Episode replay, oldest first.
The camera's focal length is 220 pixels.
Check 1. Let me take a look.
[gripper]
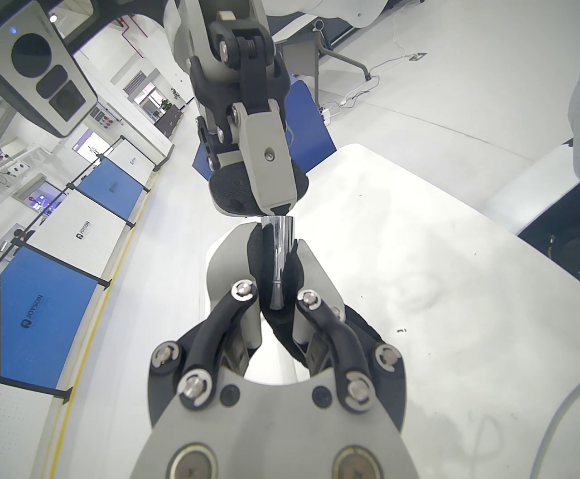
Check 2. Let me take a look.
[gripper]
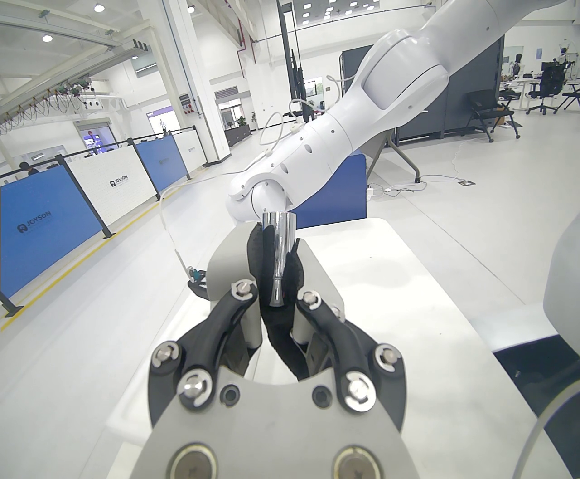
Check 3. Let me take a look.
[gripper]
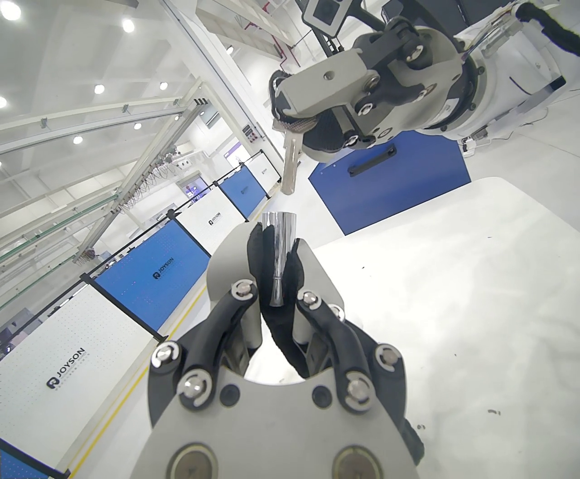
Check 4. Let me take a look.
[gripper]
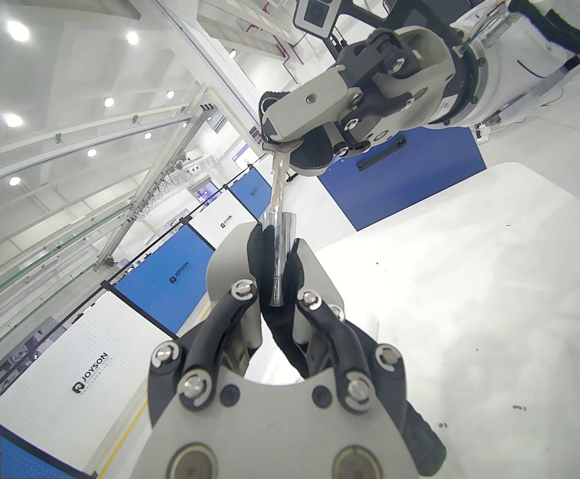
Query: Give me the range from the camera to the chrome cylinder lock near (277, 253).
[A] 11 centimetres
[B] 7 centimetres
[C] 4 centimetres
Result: A
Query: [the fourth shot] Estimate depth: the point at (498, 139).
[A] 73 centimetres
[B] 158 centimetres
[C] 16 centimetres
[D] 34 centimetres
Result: B
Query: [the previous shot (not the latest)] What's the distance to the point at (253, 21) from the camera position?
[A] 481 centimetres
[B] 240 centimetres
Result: A
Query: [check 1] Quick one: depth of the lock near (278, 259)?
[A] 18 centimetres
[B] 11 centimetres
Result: B
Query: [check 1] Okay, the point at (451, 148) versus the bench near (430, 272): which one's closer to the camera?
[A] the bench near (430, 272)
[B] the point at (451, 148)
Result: A
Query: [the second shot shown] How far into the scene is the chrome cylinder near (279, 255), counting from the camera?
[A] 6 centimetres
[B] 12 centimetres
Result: B
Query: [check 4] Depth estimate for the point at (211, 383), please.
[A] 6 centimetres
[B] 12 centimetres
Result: A
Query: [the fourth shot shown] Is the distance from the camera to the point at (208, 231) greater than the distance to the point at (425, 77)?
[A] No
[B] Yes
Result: B
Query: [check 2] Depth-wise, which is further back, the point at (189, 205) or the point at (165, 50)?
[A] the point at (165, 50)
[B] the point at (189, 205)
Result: A
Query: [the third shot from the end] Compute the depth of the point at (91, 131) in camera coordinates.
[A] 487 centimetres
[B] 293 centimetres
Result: A
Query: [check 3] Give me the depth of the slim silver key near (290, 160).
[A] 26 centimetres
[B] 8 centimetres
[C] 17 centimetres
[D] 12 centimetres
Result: D
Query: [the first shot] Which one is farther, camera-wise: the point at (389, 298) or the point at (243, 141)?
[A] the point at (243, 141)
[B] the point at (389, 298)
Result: B
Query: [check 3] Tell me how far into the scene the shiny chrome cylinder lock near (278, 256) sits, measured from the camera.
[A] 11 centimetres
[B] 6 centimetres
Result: A
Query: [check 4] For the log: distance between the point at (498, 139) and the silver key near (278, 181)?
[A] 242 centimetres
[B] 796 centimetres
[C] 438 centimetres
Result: A
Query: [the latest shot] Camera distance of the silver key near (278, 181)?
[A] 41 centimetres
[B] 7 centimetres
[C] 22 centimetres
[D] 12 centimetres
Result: D
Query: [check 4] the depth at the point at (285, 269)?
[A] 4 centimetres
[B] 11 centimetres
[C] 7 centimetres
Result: B
